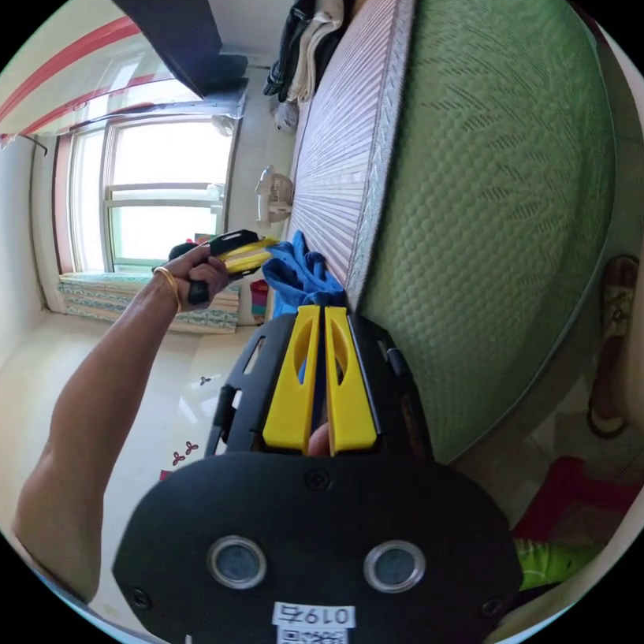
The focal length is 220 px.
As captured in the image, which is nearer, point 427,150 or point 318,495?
point 318,495

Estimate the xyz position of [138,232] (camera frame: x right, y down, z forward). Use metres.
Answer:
(-2.176, -1.025, 1.923)

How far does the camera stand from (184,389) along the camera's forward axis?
5.256 ft

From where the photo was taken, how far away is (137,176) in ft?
5.260

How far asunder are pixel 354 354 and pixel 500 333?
0.123m

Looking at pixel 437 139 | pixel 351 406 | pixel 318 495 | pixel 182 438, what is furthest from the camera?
pixel 182 438

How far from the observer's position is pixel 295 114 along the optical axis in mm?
1225

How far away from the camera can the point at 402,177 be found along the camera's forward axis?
12.2 centimetres

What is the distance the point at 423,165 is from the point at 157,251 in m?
2.924

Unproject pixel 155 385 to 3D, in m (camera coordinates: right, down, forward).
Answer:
(-1.466, 0.586, 1.582)

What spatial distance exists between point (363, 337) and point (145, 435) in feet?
6.191

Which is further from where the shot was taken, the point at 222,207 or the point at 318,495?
the point at 222,207

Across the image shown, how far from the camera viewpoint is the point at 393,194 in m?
0.131

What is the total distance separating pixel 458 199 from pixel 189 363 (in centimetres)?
225.8

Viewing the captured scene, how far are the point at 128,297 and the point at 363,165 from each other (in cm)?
275.2

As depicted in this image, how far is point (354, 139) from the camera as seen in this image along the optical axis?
176 mm

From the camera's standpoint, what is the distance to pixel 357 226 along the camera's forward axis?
0.177m

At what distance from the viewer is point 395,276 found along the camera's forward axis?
15.1 centimetres

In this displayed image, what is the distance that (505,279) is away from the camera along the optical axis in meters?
0.113

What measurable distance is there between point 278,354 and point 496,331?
0.489 ft

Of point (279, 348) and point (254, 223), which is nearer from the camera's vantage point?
point (279, 348)

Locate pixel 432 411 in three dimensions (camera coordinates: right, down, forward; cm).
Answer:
(9.9, 8.1, 17.6)

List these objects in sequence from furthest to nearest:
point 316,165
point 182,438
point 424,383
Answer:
point 182,438 → point 316,165 → point 424,383
